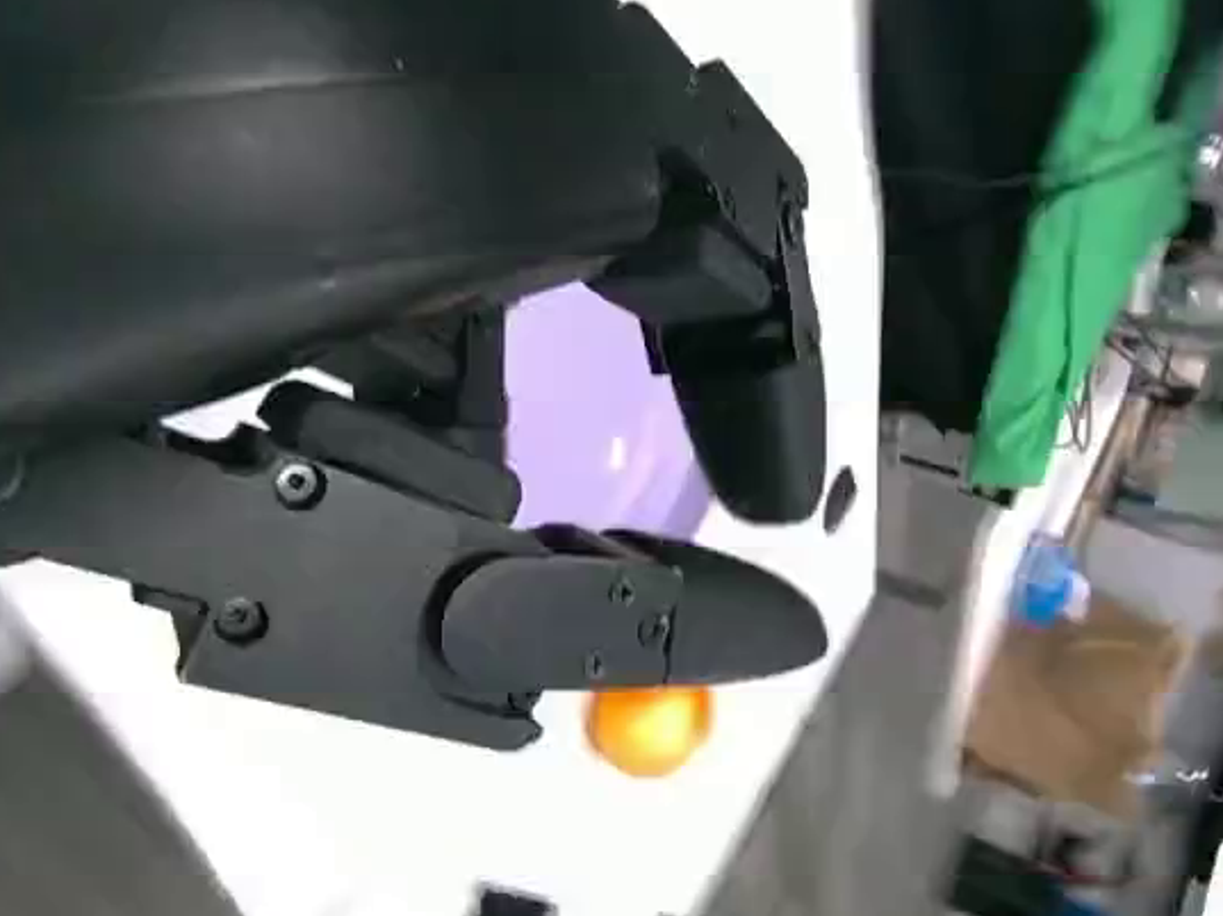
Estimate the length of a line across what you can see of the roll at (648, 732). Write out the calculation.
Actual span: about 6.7 cm
Edge pixels: (584, 732), (709, 732)
Span in the image = 709 - 584 = 125 px
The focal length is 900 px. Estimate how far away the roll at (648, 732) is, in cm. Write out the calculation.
Distance = focal length * actual span / span in the image = 900 * 6.7 / 125 = 48.2 cm
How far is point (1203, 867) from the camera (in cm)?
514.7
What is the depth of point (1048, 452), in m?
0.910
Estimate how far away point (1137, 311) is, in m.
1.388
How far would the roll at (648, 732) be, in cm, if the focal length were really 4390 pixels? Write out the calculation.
Distance = focal length * actual span / span in the image = 4390 * 6.7 / 125 = 235.3 cm
